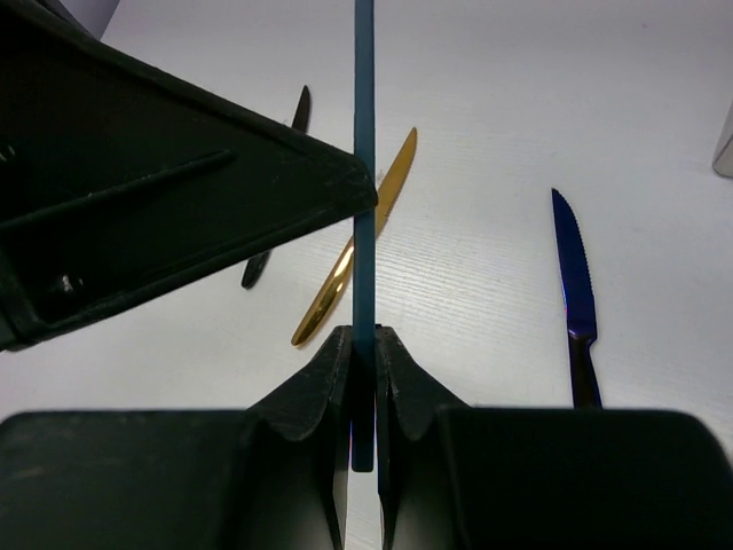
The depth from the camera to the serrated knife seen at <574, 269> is 32 cm.
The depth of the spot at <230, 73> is 51 cm.
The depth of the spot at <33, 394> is 46 cm.
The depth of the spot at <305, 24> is 49 cm.
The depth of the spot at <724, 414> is 27 cm.
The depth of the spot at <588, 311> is 31 cm.
